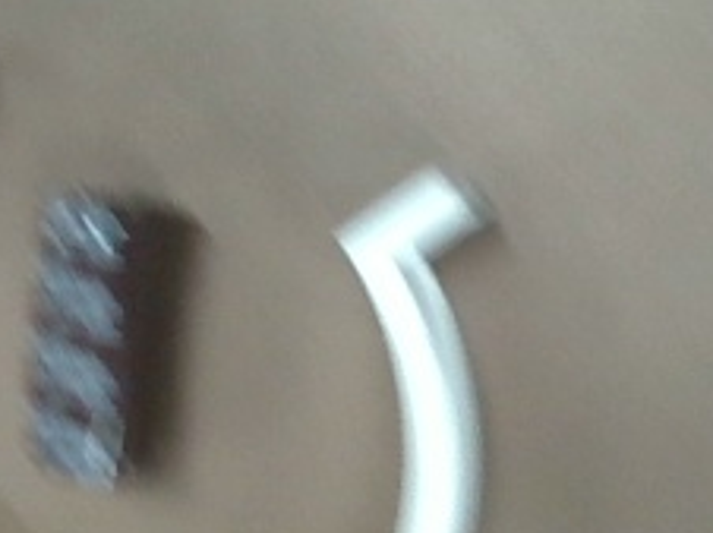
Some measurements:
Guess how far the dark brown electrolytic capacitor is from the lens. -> around 10.4 inches
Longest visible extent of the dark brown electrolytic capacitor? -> around 2.5 inches
